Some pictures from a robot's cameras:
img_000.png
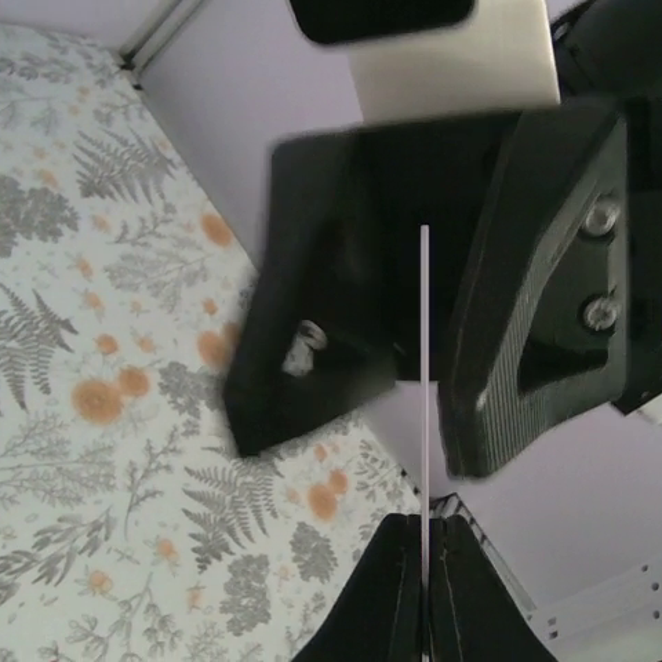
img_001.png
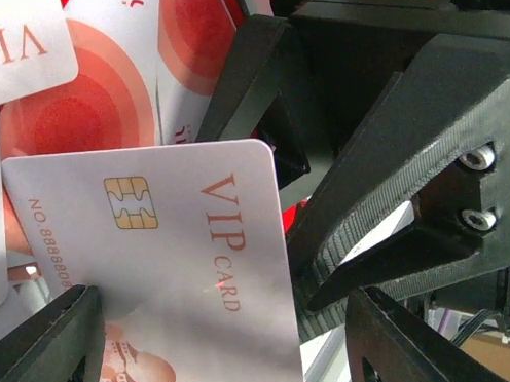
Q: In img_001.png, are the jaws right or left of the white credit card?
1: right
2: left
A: 1
